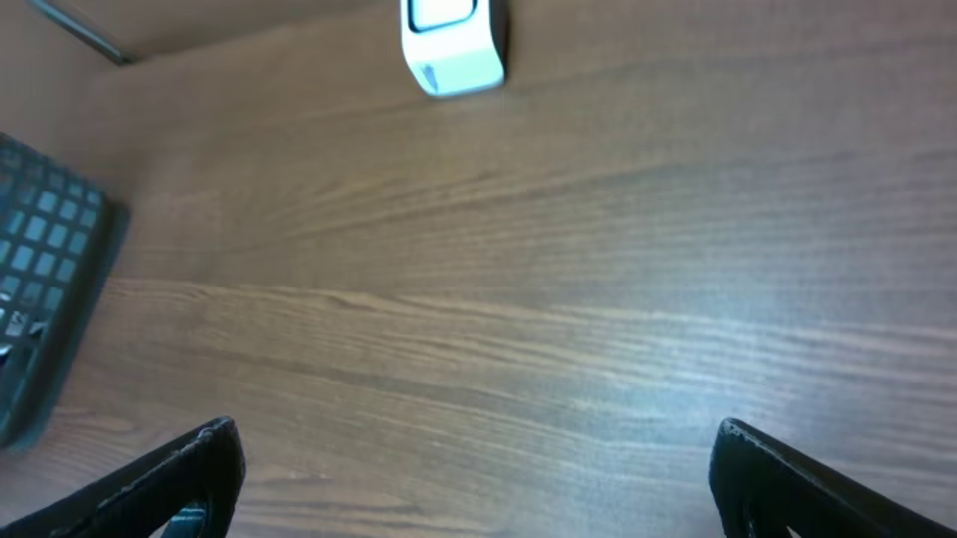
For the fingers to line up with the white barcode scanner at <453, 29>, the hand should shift 2.1 centimeters to the left.
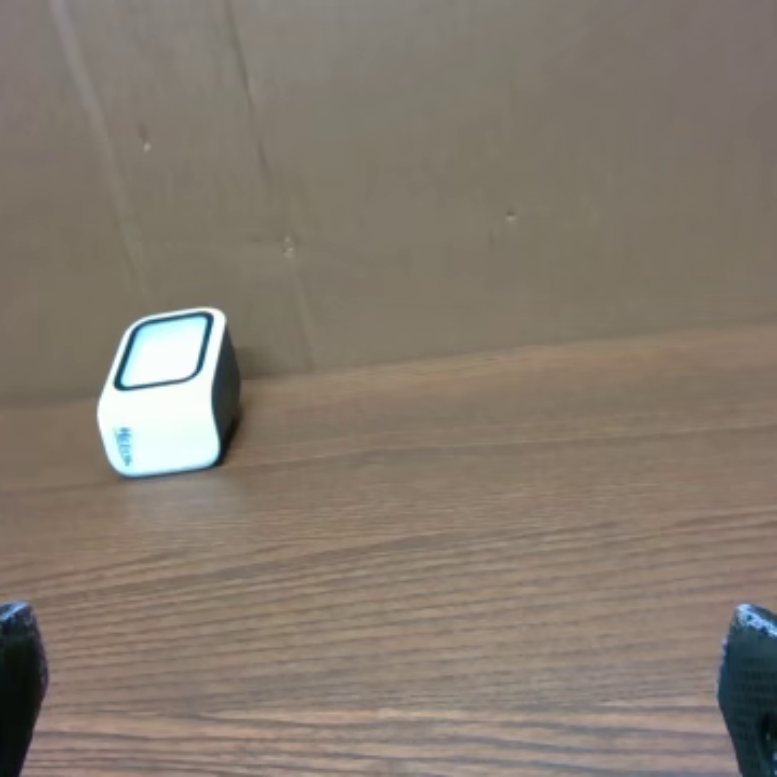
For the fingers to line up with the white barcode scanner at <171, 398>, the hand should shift 15.3 centimeters to the left.
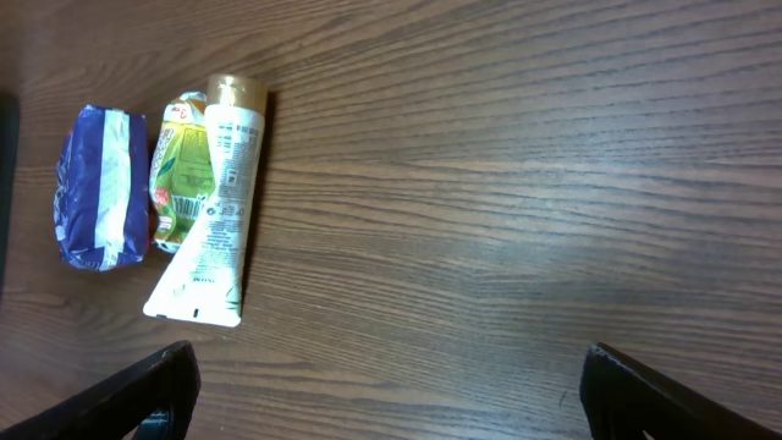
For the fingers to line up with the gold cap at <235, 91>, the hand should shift 12.3 centimeters to the left.
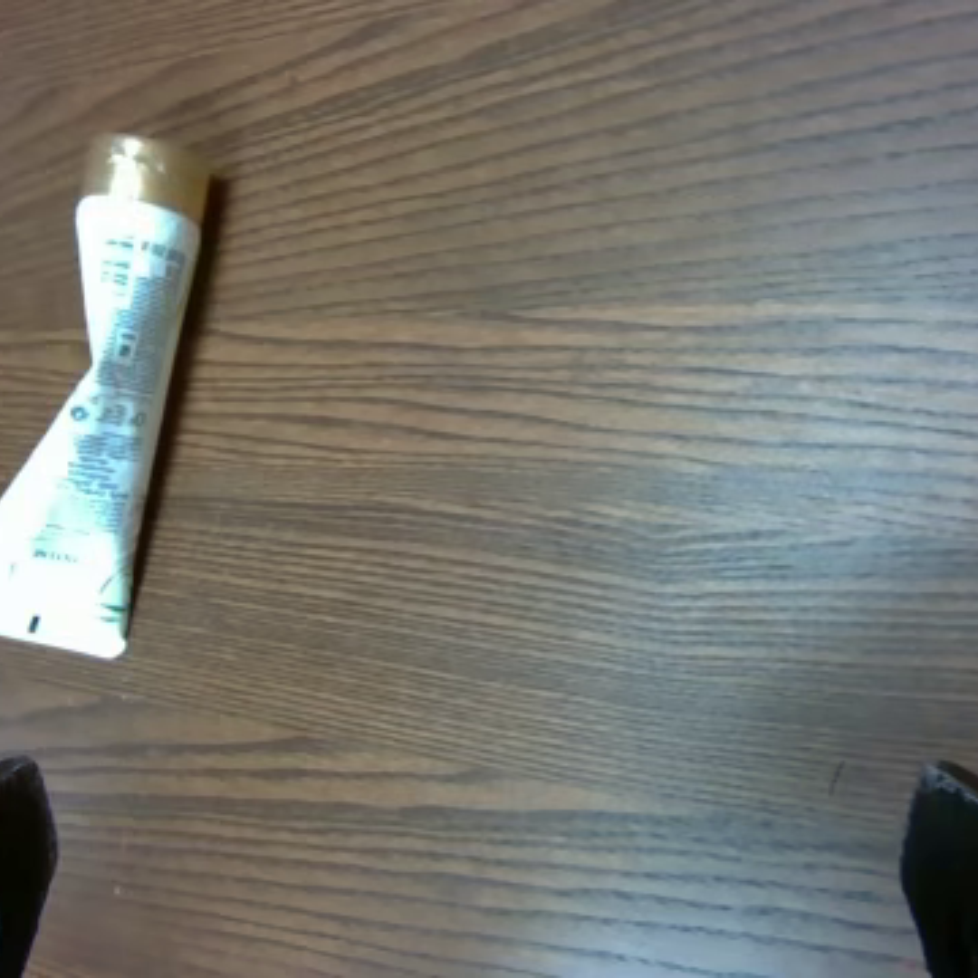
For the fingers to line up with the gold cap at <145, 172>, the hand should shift 12.7 centimeters to the left.
